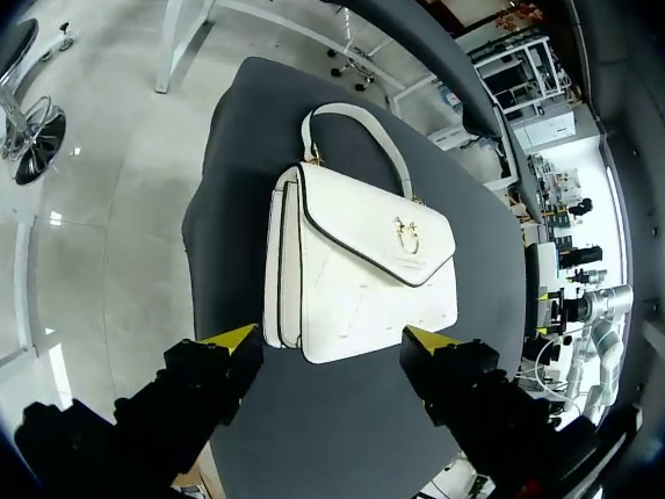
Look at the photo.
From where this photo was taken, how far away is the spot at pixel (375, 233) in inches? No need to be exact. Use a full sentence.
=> Seen from the camera, the spot at pixel (375, 233) lies at a depth of 7 in.
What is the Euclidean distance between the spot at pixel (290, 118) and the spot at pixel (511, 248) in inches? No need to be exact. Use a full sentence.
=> Measured in 3D, the distance from the spot at pixel (290, 118) to the spot at pixel (511, 248) is 32 in.
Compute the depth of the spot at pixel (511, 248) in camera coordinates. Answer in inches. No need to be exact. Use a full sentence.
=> In camera coordinates, the spot at pixel (511, 248) has a depth of 27 in.
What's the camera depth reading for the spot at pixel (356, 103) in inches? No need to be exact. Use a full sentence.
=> Judging by eye, the spot at pixel (356, 103) is 11 in from the camera.
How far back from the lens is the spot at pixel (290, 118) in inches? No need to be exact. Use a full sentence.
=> The depth of the spot at pixel (290, 118) is 9 in.
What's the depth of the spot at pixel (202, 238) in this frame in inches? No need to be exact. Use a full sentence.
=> The camera sees the spot at pixel (202, 238) at a depth of 7 in.
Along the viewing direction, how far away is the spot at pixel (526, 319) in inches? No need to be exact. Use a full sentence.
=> The distance between the lens and the spot at pixel (526, 319) is 53 in.
